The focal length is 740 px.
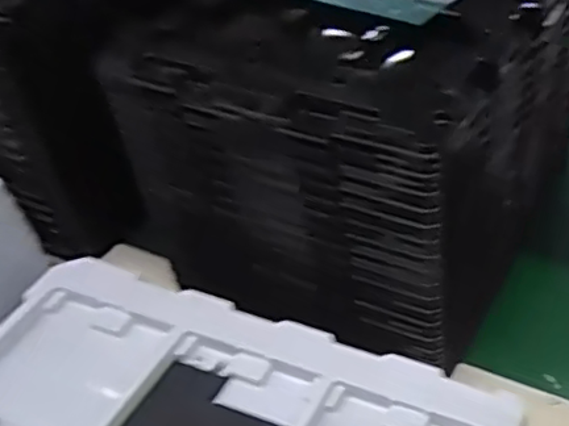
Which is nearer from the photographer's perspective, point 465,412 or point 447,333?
point 465,412

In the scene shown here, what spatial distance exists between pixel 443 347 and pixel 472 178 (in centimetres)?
11.1

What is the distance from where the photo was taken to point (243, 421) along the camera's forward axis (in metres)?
0.41

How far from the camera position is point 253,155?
17.38 inches

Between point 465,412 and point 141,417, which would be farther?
point 141,417

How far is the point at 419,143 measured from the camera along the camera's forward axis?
1.160 feet

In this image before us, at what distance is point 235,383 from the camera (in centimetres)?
43.1

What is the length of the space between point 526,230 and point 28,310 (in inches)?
13.48

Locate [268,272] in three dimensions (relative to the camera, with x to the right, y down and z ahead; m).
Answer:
(-0.009, 0.043, 0.536)

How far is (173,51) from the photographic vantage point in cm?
45.1

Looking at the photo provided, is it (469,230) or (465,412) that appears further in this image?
(469,230)

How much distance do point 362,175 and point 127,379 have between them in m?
0.18

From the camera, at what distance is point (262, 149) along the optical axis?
0.43 meters

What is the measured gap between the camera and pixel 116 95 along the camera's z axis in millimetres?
465

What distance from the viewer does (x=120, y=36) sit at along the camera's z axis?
18.03 inches

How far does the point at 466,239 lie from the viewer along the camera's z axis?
43.1 centimetres

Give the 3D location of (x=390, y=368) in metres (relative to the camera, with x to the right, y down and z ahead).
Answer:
(0.060, 0.088, 0.408)

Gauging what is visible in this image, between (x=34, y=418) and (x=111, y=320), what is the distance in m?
0.07

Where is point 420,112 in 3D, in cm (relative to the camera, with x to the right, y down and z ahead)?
(6.8, -5.0, 36.3)

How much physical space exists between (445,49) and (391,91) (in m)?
0.05

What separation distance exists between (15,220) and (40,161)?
0.04m
